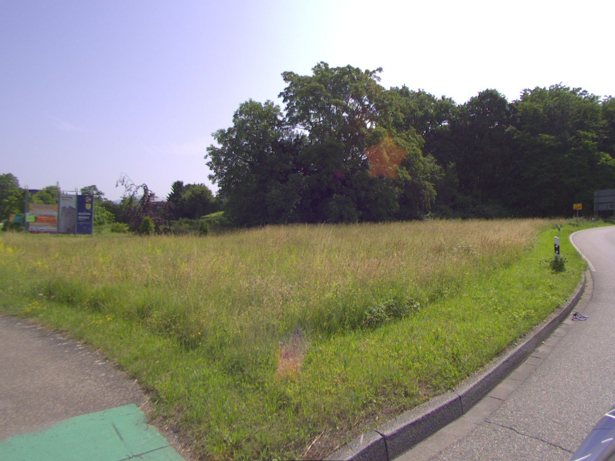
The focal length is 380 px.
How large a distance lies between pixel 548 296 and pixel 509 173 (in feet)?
205

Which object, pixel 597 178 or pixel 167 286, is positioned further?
pixel 597 178

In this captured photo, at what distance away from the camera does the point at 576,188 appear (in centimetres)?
5798

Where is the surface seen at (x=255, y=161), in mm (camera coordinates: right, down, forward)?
(-6161, -7816, 45176)

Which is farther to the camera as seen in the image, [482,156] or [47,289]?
[482,156]

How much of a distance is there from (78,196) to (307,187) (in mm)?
22582

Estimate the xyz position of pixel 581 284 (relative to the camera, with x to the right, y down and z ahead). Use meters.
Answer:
(6.44, 1.22, 8.94)

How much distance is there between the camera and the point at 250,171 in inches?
1845

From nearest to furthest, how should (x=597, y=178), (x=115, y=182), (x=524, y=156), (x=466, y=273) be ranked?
(x=466, y=273) < (x=115, y=182) < (x=597, y=178) < (x=524, y=156)

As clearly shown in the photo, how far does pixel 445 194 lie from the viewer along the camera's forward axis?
57.4m

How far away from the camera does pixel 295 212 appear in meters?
42.5

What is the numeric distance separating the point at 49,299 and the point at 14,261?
155 inches

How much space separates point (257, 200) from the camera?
153 ft

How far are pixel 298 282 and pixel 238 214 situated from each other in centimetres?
3943

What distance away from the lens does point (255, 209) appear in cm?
4448

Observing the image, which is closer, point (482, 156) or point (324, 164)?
point (324, 164)

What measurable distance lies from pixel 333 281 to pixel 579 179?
64196mm

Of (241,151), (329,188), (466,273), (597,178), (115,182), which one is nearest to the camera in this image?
(466,273)

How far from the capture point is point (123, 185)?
3873 cm

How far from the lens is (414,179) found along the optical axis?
52.3 meters

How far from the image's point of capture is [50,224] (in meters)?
36.2

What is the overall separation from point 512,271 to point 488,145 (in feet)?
194

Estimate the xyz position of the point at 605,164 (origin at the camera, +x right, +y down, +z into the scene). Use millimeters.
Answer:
(44896, -9537, 56890)
